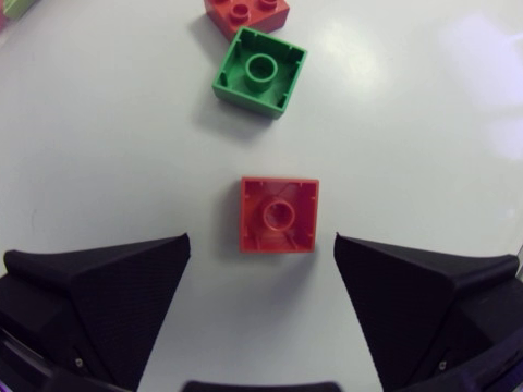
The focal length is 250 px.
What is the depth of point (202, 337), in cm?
12.3
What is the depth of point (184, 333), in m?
0.122
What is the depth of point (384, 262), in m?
0.069
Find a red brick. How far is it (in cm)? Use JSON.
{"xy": [247, 11], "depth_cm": 9.4}
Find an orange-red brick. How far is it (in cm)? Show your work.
Position in the image: (279, 213)
Edges: (240, 214), (316, 217)
Span in the image = sqrt((316 - 240)**2 + (217 - 214)**2) = 76 px
Physical span ~ 3.2 cm
Distance = focal length * physical span / span in the image = 250 * 3.2 / 76 = 10.5 cm
